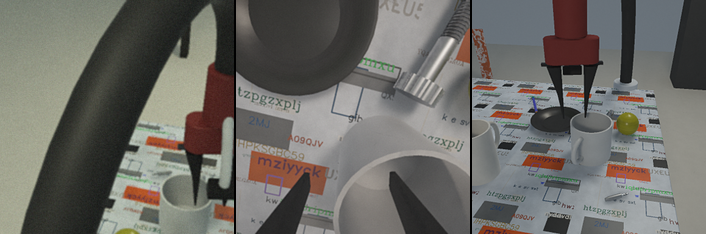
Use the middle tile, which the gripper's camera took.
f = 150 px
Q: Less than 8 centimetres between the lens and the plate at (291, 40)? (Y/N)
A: N
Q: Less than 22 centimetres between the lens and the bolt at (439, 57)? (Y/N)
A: Y
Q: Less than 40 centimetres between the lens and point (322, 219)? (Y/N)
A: Y
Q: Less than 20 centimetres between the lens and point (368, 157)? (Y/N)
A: Y
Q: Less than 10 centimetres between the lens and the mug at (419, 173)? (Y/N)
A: N
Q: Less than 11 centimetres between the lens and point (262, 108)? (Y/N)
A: N
